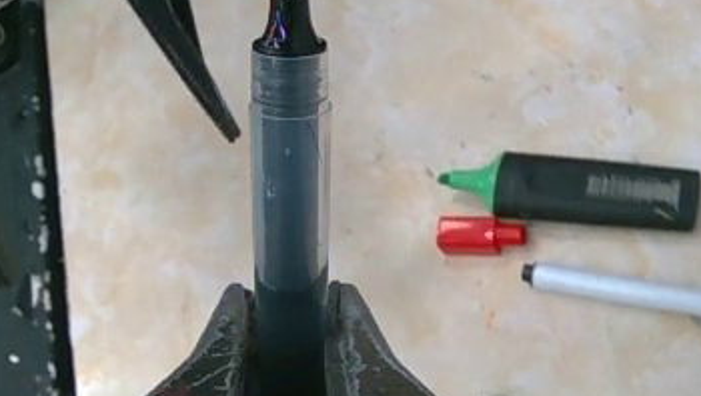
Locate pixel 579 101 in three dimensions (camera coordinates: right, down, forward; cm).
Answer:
(9.4, -4.0, 35.7)

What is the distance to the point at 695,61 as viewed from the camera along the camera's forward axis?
343 millimetres

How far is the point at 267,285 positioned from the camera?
4.48 inches

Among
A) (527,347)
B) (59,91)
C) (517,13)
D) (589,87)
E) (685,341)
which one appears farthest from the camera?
(59,91)

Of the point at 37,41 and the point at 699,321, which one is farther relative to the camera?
the point at 37,41

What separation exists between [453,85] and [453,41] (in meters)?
0.02

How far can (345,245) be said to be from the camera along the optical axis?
37.5 centimetres

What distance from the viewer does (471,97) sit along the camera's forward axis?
380mm

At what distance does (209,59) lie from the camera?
457 mm

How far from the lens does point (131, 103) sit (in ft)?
1.54

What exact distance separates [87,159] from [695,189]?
12.07 inches

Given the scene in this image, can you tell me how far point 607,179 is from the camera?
323 mm

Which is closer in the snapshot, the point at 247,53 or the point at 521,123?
the point at 521,123

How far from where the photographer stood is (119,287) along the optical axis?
41.9cm

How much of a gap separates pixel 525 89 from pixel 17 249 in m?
0.28

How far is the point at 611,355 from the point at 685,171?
7.2cm

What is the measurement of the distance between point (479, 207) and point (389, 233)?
0.131 feet

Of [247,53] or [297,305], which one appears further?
[247,53]

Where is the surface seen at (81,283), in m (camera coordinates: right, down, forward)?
(-0.135, 0.042, 0.429)

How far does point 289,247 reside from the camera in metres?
0.11

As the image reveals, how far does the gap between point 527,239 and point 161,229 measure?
0.18 m

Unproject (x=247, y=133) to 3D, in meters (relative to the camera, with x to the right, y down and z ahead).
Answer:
(-0.051, -0.032, 0.426)

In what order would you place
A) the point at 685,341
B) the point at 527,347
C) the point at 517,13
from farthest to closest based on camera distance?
the point at 517,13 → the point at 527,347 → the point at 685,341
